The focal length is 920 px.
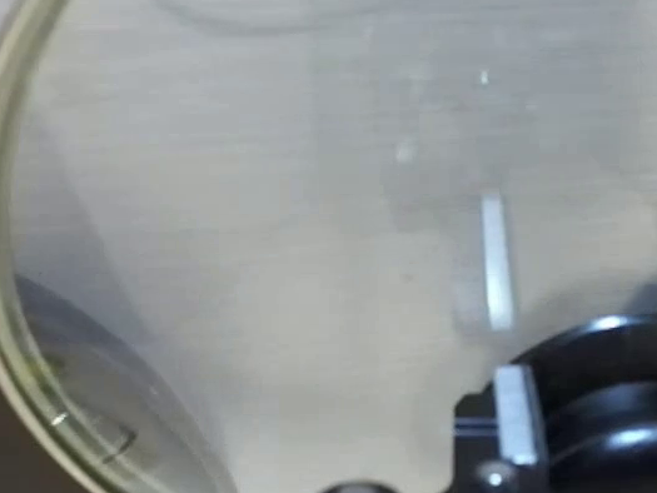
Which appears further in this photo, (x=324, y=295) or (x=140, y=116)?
(x=324, y=295)

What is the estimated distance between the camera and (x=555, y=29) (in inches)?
12.29

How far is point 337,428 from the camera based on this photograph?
0.41 m

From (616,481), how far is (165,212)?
225 mm

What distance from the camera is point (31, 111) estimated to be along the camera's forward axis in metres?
0.32

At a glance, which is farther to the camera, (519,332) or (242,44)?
(519,332)

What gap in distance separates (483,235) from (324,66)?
0.303ft

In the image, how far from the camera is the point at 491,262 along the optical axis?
0.36 metres

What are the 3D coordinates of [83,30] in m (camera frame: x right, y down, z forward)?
(-0.073, -0.065, 0.304)

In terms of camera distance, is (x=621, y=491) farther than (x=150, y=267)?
No

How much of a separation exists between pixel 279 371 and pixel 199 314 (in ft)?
0.14

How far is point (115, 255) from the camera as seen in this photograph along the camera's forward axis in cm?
35.1

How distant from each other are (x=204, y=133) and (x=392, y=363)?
128 millimetres

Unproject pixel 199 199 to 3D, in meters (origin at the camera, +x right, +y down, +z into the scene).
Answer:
(-0.044, -0.016, 0.341)

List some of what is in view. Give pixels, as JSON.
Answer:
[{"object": "glass lid", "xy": [603, 160]}]

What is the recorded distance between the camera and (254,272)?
359 mm

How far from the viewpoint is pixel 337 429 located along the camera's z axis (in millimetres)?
410

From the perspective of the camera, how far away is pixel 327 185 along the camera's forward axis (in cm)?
34.1
